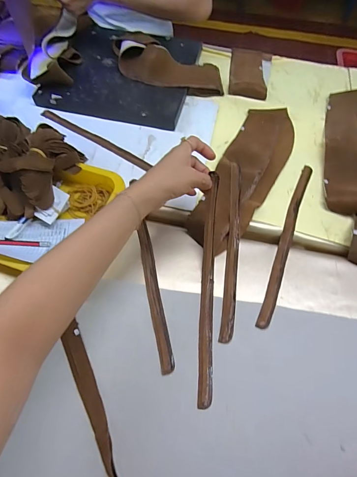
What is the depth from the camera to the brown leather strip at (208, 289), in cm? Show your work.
Opposite edges: (211, 171), (203, 409)
Actual span across the line of sight ≈ 33.0 cm
Span in the image = √((211 - 203)² + (409 - 171)²) = 238 px
Focal length ≈ 310 px
Depth = focal length × actual span / span in the image = 310 × 33.0 / 238 = 43.0 cm
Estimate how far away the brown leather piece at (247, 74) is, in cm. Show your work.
Opposite edges: (247, 49), (247, 97)
Actual span across the line of sight ≈ 11.1 cm
Span in the image = 97 - 49 = 48 px
Depth = focal length × actual span / span in the image = 310 × 11.1 / 48 = 71.7 cm
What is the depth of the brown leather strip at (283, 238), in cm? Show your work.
Opposite edges: (306, 165), (261, 330)
Actual span across the line of sight ≈ 27.6 cm
Span in the image = √((306 - 261)² + (330 - 165)²) = 171 px
Depth = focal length × actual span / span in the image = 310 × 27.6 / 171 = 50.0 cm
